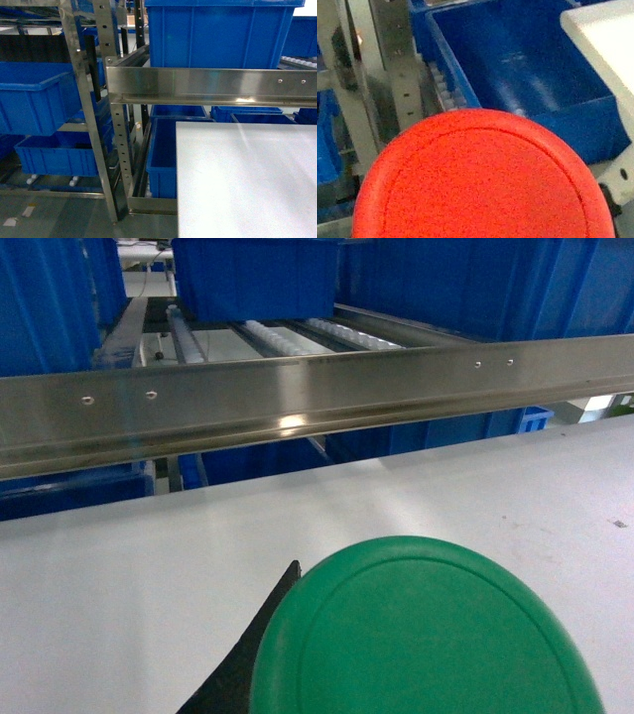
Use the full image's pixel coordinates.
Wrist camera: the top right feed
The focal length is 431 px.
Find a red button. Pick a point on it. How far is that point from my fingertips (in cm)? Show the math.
Where the fingertips would meet: pixel (459, 186), depth: about 10.0 cm
Red button: pixel (485, 227), depth: about 6.5 cm
Forward = object depth - fingertip depth = 6.5 - 10.0 = -3.5 cm
Right of the fingertips: about 0.1 cm
Down from the fingertips: about -0.2 cm
Straight-line distance = sqrt(forward^2 + right^2 + down^2) = sqrt((-3.5)^2 + 0.1^2 + (-0.2)^2) = 3.5 cm
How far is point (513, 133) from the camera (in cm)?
6.7
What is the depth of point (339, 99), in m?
0.66
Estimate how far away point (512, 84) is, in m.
1.06
